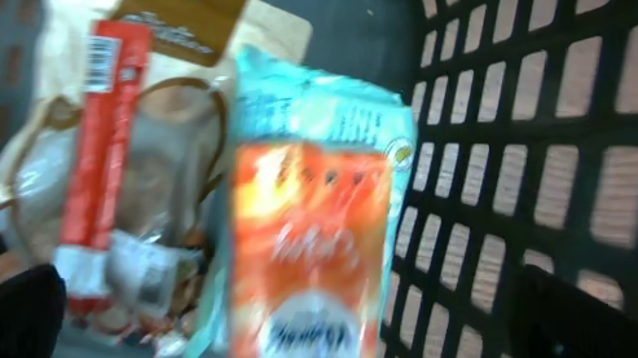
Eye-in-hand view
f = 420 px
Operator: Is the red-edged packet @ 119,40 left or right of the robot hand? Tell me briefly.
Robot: To reach the red-edged packet @ 119,40, the hand has to go left.
